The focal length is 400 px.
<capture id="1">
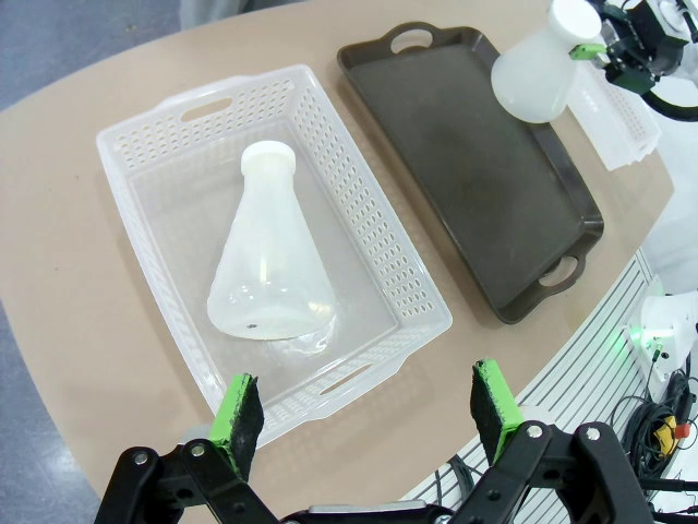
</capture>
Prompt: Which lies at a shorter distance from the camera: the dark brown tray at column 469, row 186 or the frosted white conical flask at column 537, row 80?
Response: frosted white conical flask

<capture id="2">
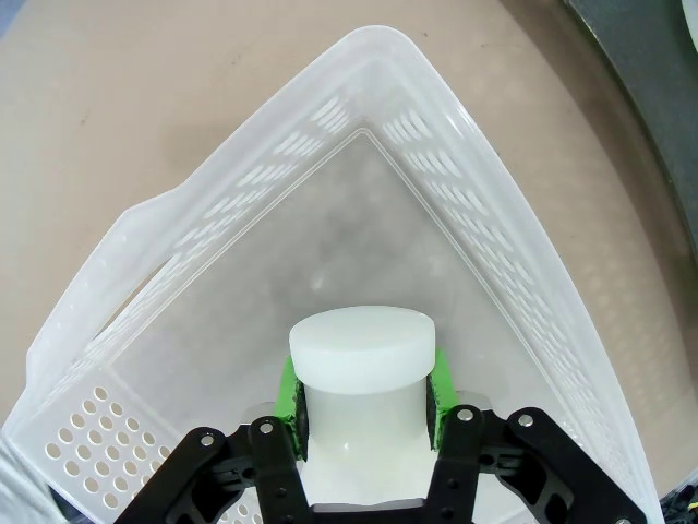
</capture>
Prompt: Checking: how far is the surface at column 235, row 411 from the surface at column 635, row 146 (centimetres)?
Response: 23.9

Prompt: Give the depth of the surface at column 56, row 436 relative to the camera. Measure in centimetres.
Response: 13.6

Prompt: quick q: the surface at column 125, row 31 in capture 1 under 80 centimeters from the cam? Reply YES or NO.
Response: NO

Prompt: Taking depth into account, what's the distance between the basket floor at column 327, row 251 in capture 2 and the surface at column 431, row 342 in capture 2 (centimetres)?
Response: 5.9

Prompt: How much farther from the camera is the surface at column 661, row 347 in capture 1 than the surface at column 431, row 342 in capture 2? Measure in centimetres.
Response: 56.4

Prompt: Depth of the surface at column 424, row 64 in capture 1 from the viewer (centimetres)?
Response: 50.2

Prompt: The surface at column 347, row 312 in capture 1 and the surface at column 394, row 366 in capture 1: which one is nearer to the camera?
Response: surface at column 394, row 366 in capture 1

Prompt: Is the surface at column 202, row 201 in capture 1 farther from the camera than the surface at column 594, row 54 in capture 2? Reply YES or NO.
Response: YES

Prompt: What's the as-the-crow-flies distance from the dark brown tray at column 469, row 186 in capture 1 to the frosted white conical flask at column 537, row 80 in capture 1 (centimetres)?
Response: 16.0

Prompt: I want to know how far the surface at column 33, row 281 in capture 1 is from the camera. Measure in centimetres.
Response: 29.8

